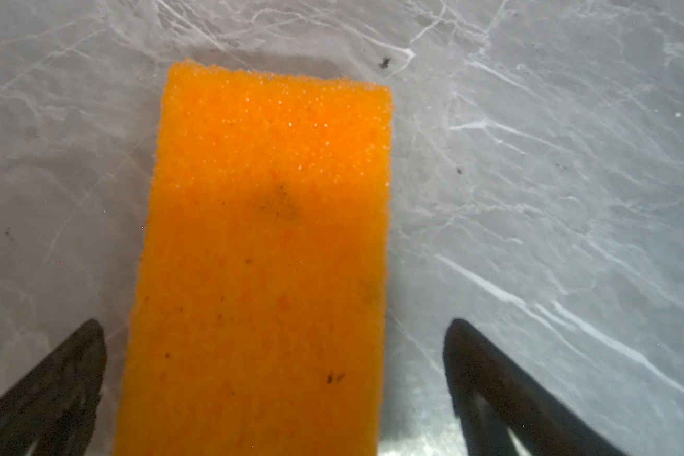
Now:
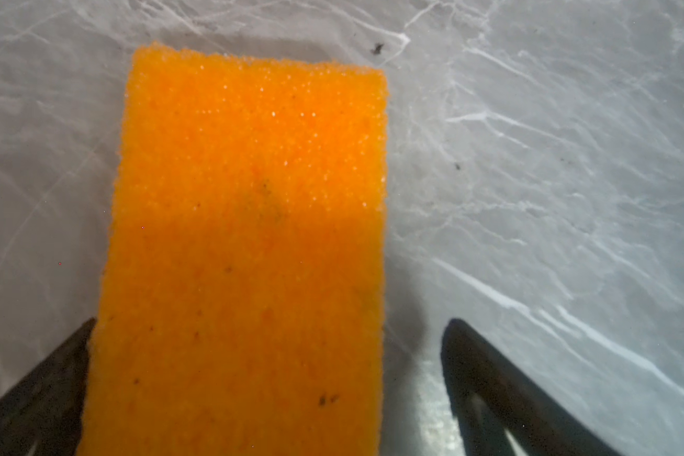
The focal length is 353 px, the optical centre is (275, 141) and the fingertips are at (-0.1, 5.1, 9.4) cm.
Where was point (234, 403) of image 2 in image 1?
[252, 378]
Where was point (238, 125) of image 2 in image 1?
[258, 133]
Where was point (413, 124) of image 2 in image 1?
[417, 132]
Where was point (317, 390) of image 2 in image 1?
[326, 369]
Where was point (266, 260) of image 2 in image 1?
[282, 253]
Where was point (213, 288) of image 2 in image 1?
[235, 277]
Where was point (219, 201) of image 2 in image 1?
[240, 200]
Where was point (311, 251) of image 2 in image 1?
[321, 246]
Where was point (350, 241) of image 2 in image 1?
[357, 238]
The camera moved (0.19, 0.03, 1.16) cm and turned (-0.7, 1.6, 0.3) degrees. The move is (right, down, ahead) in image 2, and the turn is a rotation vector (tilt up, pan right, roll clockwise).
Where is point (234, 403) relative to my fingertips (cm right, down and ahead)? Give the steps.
Match in image 1: (252, 378)
Lens distortion: small
Corrected for the turn = (252, 378) rotated by (0.7, -1.6, -0.3) degrees = (244, 372)
Shift in y = 372 − 403 = -31 px
Pixels from centre = 372 − 141 = 231 px
Depth = (focal length × move down − pixels from centre × move ahead) / shift = (353 × 0.03 − 231 × 1.16) / (-31) = (10.59 − 267.96) / (-31) = -257.37 / (-31) = 8.3 cm
Right of the camera ≈ -1.0 cm
Down from the camera ≈ 5.8 cm
From the fingertips = (right, down, depth) − fingertips = (-1.0, 5.8, 8.3) − (-0.1, 5.1, 9.4) = (-0.9, 0.7, -1.1) cm
Would closing now pinch that exact spot? yes
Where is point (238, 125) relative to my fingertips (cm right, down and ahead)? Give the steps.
Match in image 1: (258, 133)
Lens distortion: small
Corrected for the turn = (258, 133) rotated by (0.7, -1.6, -0.3) degrees = (248, 129)
Shift in x = 248 − 238 = 10 px
Pixels from centre = 248 − 275 = -27 px
Depth = (focal length × move right − pixels from centre × move ahead) / shift = (353 × 0.19 − (-27) × 1.16) / 10 = (67.07 − (-31.32)) / 10 = 98.39 / 10 = 9.8 cm
Right of the camera = (x − centre x) × depth / focal length = (238 − 275) × 9.8 / 353 = -1.0 cm
Down from the camera = (y − centre y) × depth / focal length = (125 − 141) × 9.8 / 353 = -0.4 cm
From the fingertips = (right, down, depth) − fingertips = (-1.0, -0.4, 9.8) − (-0.1, 5.1, 9.4) = (-0.9, -5.5, 0.4) cm
Would closing now pinch that exact spot? no
